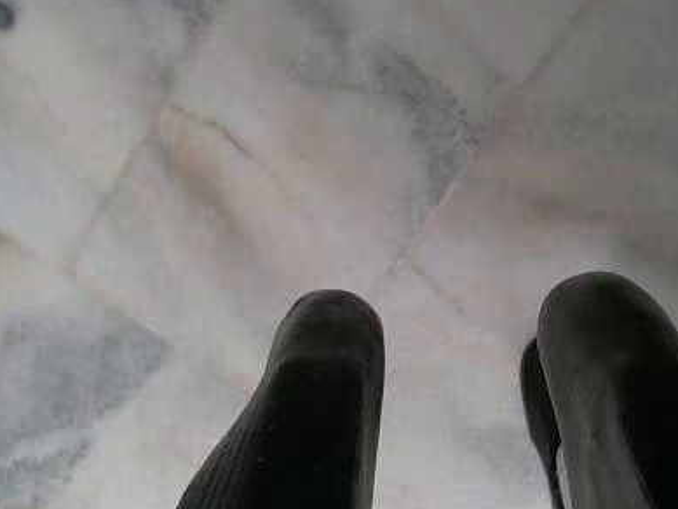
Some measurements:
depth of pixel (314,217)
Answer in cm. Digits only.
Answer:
68.3
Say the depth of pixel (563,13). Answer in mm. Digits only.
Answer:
632
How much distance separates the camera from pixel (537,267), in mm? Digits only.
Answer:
635
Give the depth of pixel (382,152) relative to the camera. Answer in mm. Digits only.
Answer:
667
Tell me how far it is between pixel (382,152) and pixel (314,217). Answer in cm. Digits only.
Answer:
8.7
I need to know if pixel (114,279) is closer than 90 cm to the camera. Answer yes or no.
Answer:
yes
